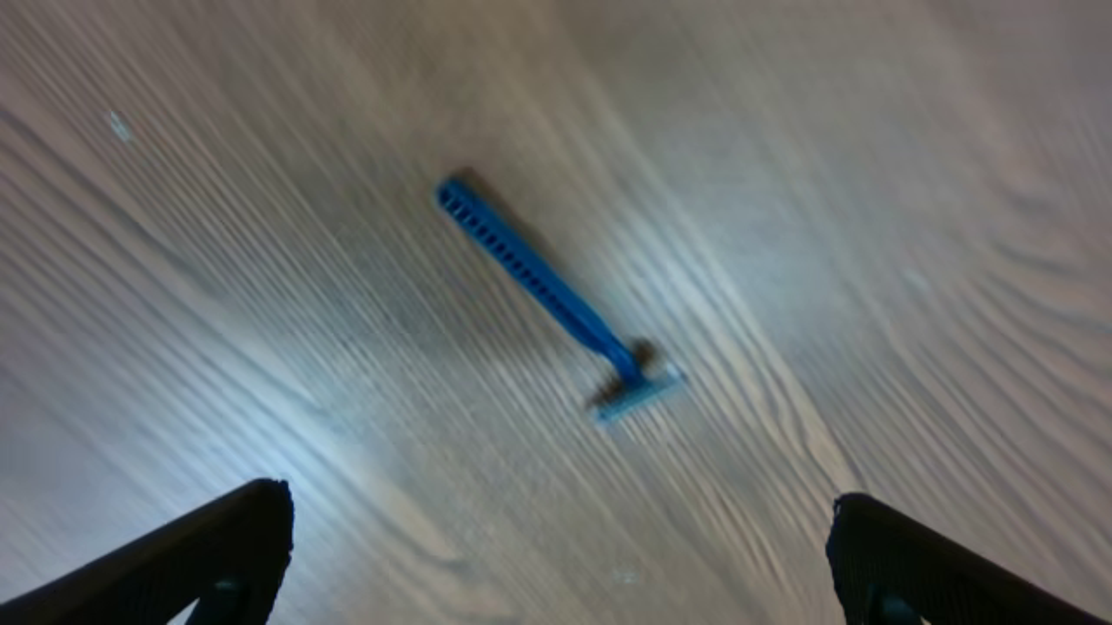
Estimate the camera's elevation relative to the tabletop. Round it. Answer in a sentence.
The camera is 22 cm above the tabletop.
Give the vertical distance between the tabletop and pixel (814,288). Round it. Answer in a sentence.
Pixel (814,288) is 0 cm above the tabletop.
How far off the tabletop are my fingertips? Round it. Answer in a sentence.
The fingertips are 13 cm off the tabletop.
